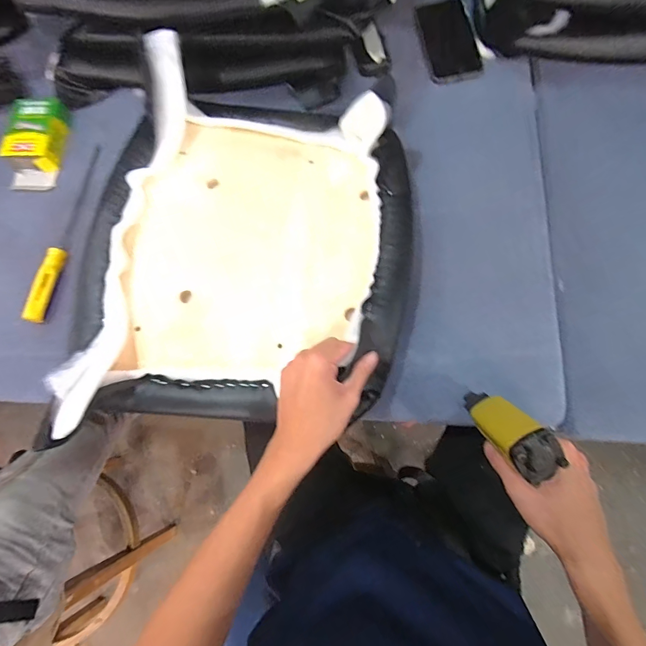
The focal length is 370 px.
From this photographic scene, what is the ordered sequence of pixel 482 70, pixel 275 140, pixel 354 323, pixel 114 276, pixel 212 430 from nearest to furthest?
pixel 354 323
pixel 114 276
pixel 275 140
pixel 482 70
pixel 212 430

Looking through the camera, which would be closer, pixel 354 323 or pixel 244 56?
pixel 354 323

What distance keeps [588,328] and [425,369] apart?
22.2 centimetres

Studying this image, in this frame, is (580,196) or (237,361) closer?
(237,361)

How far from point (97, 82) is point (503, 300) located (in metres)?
0.771

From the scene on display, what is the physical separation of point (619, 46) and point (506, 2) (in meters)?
0.269

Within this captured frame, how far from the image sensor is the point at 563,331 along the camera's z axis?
48.7cm

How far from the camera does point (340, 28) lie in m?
0.514

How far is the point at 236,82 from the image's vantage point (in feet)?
2.047

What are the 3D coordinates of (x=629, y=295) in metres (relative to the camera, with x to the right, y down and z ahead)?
(0.408, -0.036, 0.486)

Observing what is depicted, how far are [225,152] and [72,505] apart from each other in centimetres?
68.8

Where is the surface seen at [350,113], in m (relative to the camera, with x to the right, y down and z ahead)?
(0.036, -0.267, 0.465)

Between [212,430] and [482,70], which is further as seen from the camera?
[212,430]

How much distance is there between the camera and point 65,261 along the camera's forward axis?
0.555 meters

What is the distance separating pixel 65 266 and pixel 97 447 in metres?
0.407

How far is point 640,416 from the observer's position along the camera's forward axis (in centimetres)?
45.1

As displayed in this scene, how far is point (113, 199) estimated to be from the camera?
529 millimetres

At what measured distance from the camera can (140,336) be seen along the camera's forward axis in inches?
18.81

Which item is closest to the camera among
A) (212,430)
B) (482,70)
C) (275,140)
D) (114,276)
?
(114,276)

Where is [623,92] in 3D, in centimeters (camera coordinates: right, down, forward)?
(46.3, -35.5, 56.3)

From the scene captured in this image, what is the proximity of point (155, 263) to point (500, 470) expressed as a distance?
48.4cm

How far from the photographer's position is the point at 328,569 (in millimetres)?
409

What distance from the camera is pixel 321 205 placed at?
503mm
